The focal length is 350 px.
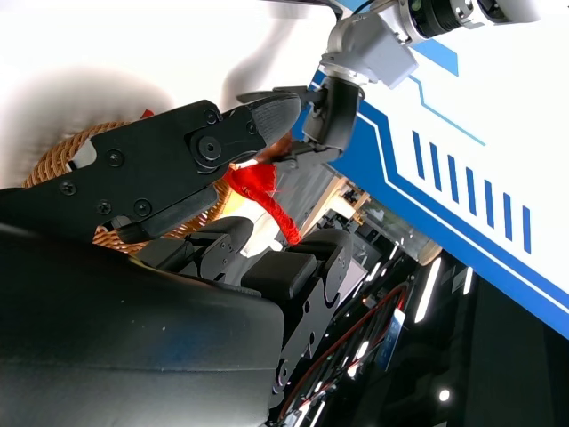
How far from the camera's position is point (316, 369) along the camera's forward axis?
476.2cm

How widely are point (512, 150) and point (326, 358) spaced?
4536 mm

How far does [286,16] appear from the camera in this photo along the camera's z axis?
406mm

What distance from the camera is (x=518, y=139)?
2.531 ft

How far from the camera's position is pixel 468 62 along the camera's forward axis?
0.739 metres

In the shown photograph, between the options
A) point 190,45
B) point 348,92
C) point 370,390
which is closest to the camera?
point 190,45

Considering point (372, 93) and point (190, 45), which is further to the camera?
point (372, 93)

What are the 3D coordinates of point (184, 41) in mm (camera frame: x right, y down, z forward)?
(-90, -154, 307)

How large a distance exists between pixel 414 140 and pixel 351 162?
242 millimetres

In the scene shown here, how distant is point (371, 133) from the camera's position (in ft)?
3.353

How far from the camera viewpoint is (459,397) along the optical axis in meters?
2.810

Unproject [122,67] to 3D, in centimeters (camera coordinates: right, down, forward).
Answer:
(-12.8, -11.5, 26.9)

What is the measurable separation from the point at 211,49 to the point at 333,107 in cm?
14.0

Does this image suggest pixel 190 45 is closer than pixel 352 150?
Yes

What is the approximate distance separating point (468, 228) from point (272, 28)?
845 mm

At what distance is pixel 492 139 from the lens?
81.0cm

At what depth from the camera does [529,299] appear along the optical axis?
1.021m

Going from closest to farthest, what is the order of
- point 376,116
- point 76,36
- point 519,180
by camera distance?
point 76,36 < point 519,180 < point 376,116

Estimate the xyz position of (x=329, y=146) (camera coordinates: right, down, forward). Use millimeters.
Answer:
(47, -77, 391)

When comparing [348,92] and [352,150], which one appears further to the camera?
[352,150]

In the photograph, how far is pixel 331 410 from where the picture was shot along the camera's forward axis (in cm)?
425.4

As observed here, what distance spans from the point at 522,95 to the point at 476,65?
112mm

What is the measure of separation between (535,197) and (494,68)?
0.326 metres
